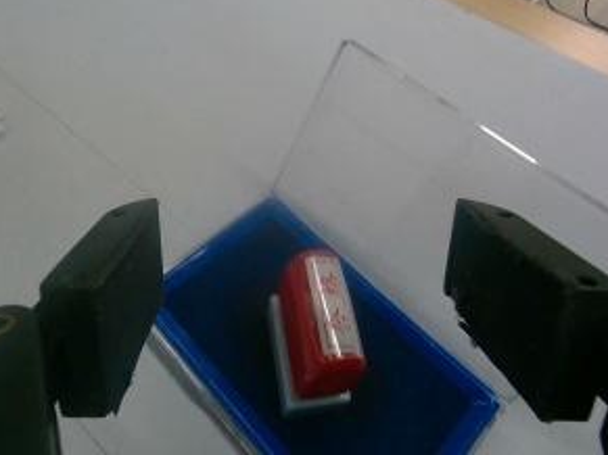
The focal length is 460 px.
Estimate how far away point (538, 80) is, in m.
0.323
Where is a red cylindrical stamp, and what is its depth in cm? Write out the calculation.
Location: (329, 364)
Opposite edges: (307, 251), (333, 392)
Apparent size = sqrt((333 - 307)^2 + (392 - 251)^2) = 143 px
Actual size ≈ 5.3 cm
Depth = focal length * actual size / apparent size = 460 * 5.3 / 143 = 17.0 cm
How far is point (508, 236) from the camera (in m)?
0.084
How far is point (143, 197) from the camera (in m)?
0.242
